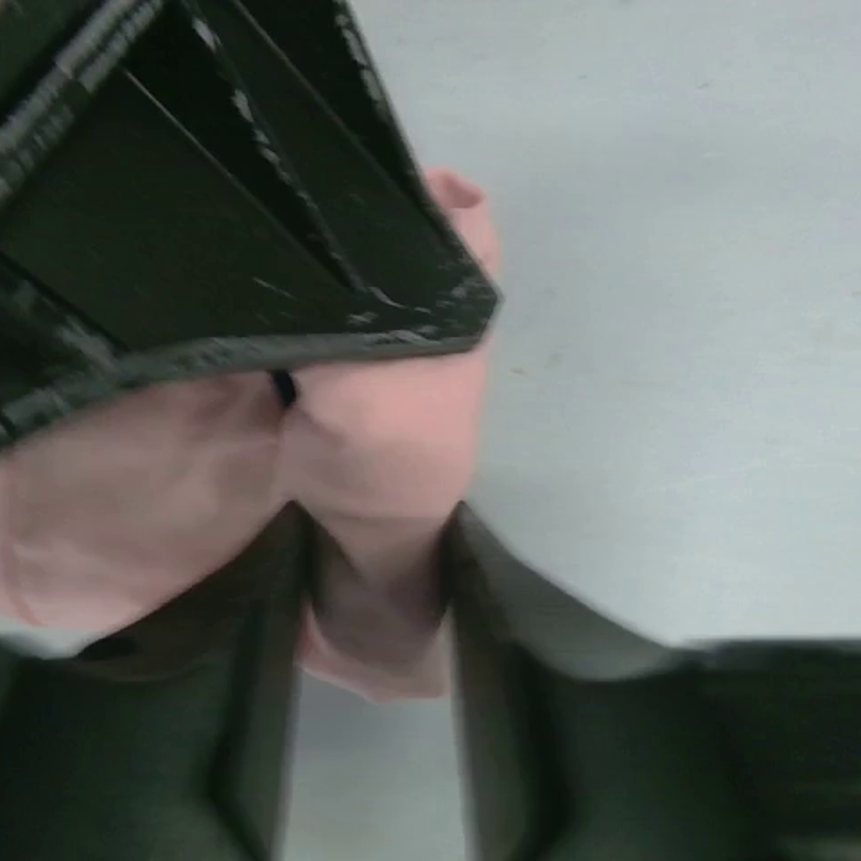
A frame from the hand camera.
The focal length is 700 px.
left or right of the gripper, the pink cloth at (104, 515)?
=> left
